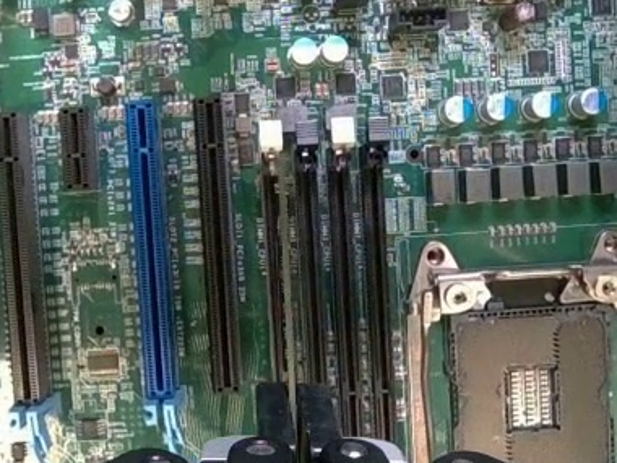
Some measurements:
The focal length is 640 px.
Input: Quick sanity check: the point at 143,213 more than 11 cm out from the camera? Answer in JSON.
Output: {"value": true}
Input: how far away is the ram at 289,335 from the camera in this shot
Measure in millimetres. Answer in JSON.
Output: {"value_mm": 203}
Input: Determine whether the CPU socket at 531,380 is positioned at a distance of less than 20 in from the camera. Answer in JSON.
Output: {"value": true}
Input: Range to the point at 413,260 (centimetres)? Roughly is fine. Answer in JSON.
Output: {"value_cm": 21}
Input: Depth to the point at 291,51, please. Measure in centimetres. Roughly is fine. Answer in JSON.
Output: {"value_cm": 19}
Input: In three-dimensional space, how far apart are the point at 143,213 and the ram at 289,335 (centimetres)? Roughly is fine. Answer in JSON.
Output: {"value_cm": 6}
